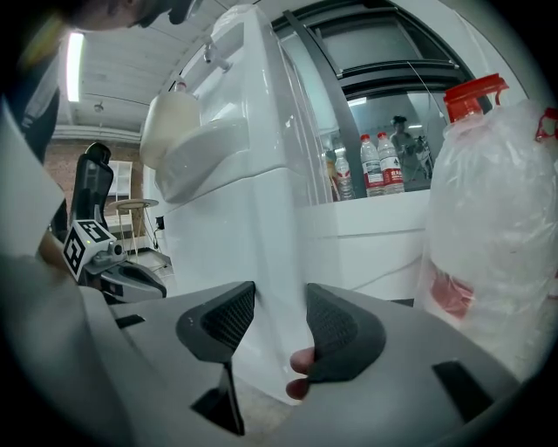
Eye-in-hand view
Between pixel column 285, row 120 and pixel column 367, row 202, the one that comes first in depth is pixel column 285, row 120.
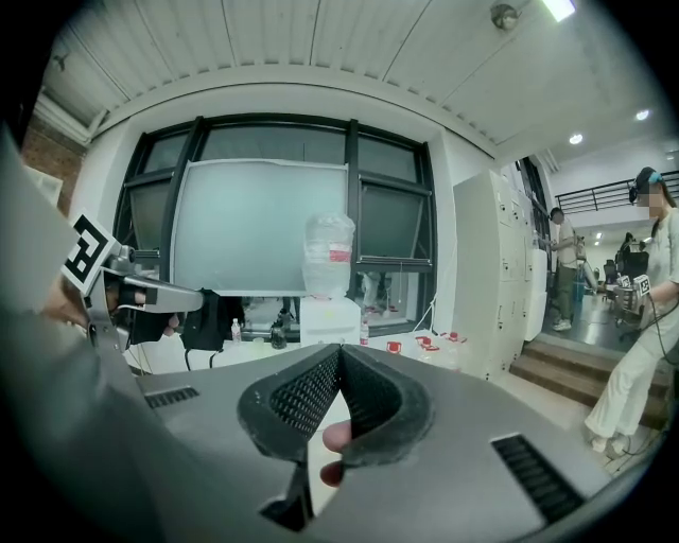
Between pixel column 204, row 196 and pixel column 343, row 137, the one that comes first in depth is pixel column 204, row 196.
